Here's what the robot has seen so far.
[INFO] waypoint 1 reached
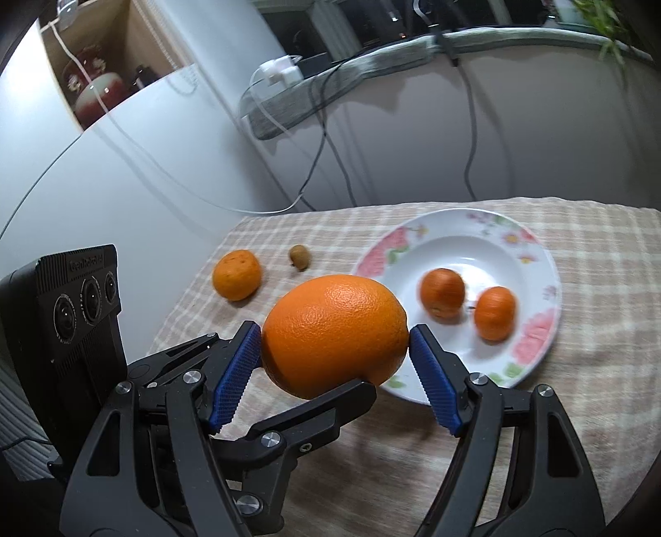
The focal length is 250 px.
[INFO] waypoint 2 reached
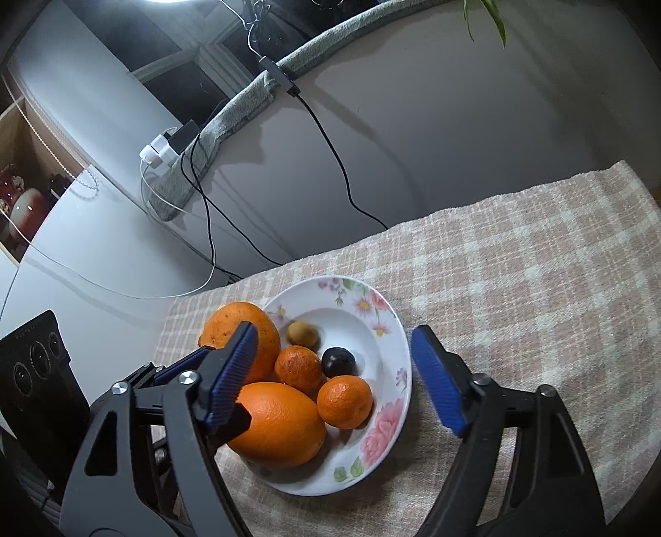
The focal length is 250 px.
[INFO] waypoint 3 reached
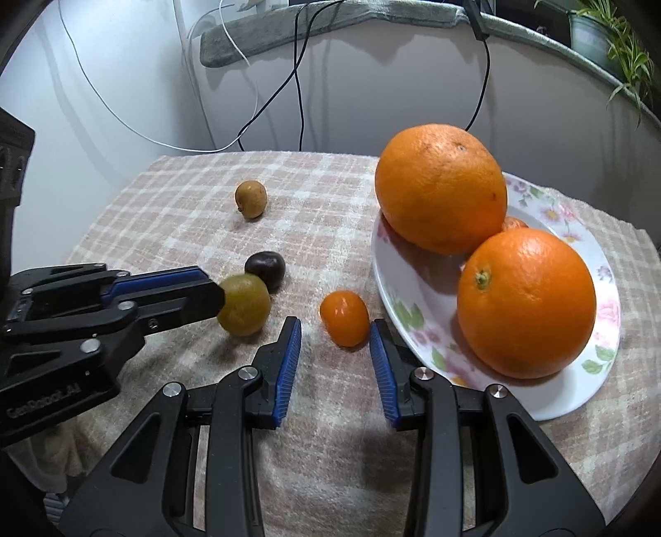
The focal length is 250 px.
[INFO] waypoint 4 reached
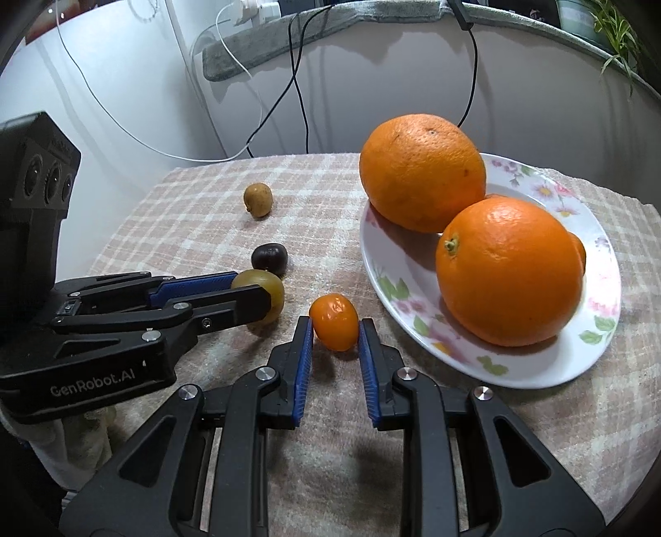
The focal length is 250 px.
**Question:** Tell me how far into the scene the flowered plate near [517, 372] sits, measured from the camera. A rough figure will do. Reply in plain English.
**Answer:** Looks like 8 cm.

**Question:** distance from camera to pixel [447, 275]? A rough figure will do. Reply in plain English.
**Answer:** Roughly 9 cm from the viewpoint.

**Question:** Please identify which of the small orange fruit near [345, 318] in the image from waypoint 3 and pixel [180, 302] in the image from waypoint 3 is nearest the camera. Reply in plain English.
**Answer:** Closer: pixel [180, 302] in the image from waypoint 3

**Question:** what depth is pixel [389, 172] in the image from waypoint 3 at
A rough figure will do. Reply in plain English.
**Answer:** Pixel [389, 172] in the image from waypoint 3 sits about 11 cm away.

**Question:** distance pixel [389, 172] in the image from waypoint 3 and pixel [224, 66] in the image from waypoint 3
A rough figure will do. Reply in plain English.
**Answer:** I get 44 cm.

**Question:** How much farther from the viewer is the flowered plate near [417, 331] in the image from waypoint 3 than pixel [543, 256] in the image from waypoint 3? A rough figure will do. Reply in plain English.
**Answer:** Looks like 3 cm.

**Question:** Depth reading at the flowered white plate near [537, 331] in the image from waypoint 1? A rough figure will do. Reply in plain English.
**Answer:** Looks like 12 cm.

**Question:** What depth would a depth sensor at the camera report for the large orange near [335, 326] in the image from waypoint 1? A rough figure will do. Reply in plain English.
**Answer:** Close to 10 cm.

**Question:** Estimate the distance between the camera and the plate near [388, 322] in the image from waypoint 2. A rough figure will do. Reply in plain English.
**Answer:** It's roughly 16 cm from the lens.

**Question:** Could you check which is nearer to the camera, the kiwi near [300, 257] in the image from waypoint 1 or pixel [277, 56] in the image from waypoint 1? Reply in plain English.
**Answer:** The closer one is the kiwi near [300, 257] in the image from waypoint 1.

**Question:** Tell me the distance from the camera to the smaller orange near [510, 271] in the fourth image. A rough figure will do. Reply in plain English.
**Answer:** Looks like 7 cm.

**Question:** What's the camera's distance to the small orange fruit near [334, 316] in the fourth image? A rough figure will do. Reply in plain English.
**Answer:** Roughly 12 cm from the viewpoint.

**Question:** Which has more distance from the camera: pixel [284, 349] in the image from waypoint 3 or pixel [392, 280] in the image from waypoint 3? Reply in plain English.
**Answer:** Pixel [392, 280] in the image from waypoint 3, I'd say.

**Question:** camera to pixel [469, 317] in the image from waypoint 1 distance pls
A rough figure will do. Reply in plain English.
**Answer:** Around 18 cm.

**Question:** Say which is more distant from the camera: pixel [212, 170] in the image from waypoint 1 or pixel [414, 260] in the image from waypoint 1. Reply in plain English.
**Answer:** Pixel [212, 170] in the image from waypoint 1 lies farther out.

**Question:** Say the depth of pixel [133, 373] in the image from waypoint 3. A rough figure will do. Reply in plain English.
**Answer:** Approximately 12 cm.

